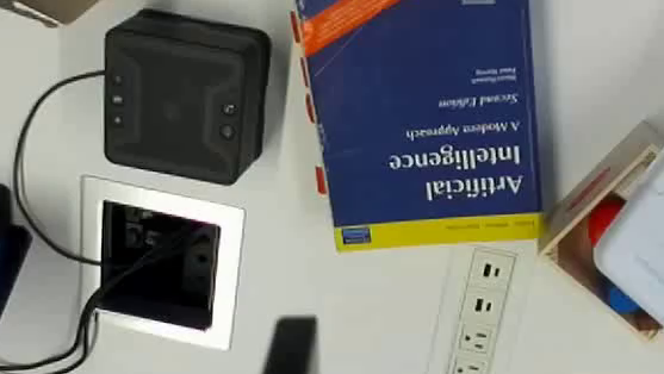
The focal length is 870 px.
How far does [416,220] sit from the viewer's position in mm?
749

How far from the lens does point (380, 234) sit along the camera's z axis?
75.8 centimetres

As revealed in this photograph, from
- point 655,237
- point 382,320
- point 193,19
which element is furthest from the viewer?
point 382,320

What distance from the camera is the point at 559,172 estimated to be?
76.9 cm

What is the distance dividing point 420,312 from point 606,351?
183 millimetres

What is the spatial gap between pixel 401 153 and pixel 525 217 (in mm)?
119

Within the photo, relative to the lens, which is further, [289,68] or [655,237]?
[289,68]

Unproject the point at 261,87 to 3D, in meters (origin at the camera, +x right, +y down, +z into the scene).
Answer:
(-0.059, -0.084, 0.756)

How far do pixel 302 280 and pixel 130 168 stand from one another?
0.635 ft

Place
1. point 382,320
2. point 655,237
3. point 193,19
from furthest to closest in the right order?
point 382,320
point 193,19
point 655,237

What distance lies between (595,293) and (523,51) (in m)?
0.222

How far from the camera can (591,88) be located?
738mm

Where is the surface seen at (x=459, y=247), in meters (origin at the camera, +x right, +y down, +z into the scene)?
(0.120, 0.057, 0.810)

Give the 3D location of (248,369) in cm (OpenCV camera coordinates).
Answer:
(-8.6, 19.2, 90.9)

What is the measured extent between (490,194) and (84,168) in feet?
1.281

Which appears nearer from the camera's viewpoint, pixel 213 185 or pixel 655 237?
pixel 655 237

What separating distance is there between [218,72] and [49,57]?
196 millimetres

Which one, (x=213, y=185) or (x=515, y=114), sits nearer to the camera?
(x=515, y=114)

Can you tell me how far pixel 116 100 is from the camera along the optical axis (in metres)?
0.741

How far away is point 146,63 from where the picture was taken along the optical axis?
725 millimetres

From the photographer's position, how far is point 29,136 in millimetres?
855

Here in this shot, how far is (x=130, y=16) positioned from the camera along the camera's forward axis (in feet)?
2.587

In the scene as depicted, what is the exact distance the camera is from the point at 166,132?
0.742m
